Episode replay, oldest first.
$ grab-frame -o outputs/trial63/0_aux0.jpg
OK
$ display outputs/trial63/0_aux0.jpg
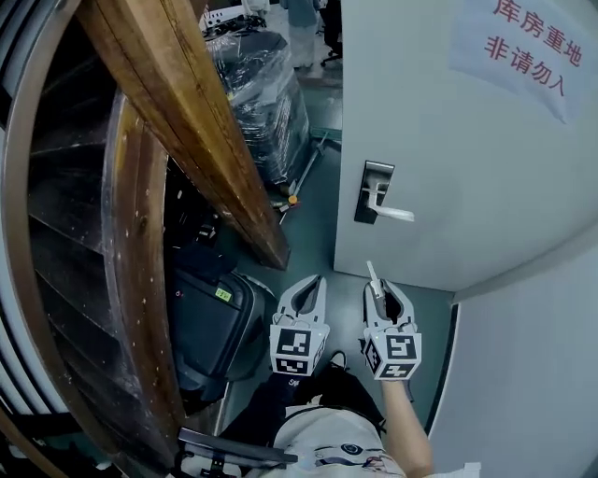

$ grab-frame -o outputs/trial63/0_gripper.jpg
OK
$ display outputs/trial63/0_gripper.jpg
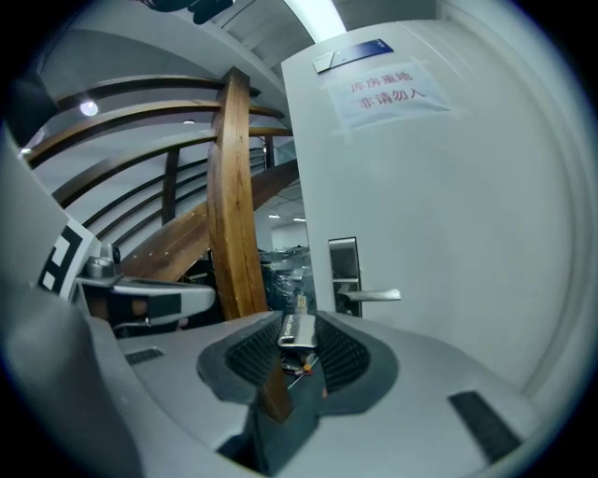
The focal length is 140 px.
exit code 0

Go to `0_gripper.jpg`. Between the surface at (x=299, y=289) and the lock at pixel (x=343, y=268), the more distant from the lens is the surface at (x=299, y=289).
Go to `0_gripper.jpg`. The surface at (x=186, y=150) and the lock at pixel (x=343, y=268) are 91 inches apart.
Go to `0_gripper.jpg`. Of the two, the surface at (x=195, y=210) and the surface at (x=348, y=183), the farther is the surface at (x=195, y=210).
